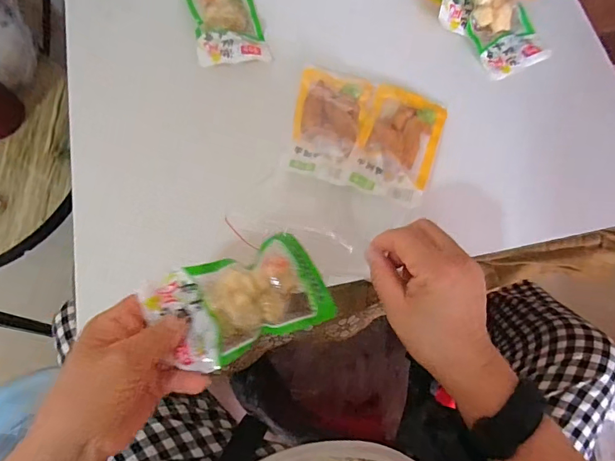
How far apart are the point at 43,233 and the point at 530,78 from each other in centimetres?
61.4

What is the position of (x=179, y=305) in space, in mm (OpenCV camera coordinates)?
(-92, 54, 315)

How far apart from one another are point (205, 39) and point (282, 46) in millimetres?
86

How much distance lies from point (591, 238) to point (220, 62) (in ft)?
1.414

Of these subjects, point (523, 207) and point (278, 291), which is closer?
point (278, 291)

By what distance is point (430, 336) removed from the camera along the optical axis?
0.301 metres

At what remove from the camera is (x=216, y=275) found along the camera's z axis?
0.320 metres

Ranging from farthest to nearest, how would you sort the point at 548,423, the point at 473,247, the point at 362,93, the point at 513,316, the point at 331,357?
the point at 331,357 → the point at 513,316 → the point at 362,93 → the point at 473,247 → the point at 548,423

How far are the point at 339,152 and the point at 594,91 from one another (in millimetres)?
287

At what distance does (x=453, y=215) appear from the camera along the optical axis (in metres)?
0.428

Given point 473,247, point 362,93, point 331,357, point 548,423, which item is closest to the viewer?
point 548,423

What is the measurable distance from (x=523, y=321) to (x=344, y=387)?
28.8 cm

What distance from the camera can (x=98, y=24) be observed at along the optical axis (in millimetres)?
523

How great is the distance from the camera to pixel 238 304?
307 millimetres

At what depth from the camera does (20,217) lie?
570mm

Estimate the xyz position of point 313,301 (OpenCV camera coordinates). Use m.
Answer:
(0.005, 0.053, 0.326)

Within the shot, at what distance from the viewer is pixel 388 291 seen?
32.3 cm

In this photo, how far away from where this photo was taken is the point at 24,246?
559mm

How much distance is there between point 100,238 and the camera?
43.5 centimetres

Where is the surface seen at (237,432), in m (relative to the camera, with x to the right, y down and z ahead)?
(-0.075, 0.216, 0.464)

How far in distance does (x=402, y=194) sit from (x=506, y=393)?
0.663 feet

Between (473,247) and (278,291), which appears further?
(473,247)
